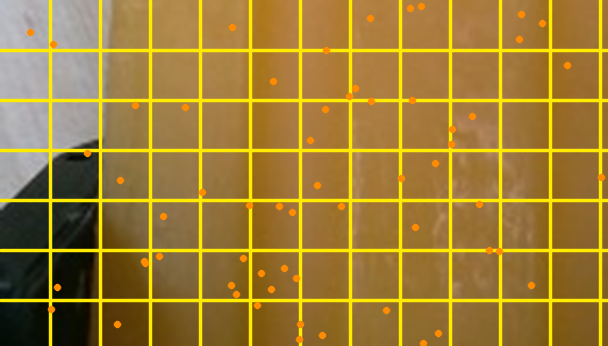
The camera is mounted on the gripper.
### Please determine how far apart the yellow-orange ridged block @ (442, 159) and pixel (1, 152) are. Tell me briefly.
About 8.0 cm, straight-line.

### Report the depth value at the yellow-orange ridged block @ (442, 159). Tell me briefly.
The camera is 6.7 cm from the yellow-orange ridged block @ (442, 159).

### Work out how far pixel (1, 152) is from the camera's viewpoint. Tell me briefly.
Somewhere near 12.1 cm.

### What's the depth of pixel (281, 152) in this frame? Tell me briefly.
The camera is 7.0 cm from pixel (281, 152).

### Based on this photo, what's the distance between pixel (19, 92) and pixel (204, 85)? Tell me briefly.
Around 6.2 cm.

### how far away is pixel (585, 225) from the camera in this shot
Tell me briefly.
Approximately 6.7 cm.

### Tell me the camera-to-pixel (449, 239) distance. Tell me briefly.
The depth is 6.7 cm.

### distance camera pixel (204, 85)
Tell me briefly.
That's 7.1 cm.

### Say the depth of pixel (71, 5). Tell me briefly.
Its depth is about 12.1 cm.

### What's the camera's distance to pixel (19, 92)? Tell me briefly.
It's roughly 12.1 cm from the lens.

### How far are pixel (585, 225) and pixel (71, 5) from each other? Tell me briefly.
Roughly 8.8 cm in a straight line.

